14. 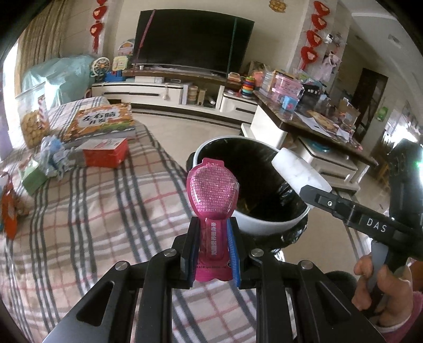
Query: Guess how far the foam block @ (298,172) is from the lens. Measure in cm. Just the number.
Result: 16.3
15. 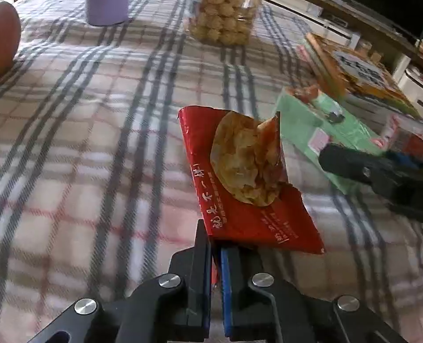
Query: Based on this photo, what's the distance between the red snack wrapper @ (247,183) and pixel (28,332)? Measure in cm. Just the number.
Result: 12.2
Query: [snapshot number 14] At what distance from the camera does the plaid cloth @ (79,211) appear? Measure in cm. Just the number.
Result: 15.1
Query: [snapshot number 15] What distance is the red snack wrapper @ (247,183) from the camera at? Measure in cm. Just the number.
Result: 10.8
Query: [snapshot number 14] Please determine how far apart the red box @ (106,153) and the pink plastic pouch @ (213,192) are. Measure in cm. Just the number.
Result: 17.3
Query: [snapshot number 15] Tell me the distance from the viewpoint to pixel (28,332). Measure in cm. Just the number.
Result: 8.7
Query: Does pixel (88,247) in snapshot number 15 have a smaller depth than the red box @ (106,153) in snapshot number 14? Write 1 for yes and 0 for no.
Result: 1
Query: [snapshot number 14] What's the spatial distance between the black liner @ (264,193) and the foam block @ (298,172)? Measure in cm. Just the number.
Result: 18.6
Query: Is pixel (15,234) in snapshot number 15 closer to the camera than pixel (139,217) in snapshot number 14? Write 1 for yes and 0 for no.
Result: 1
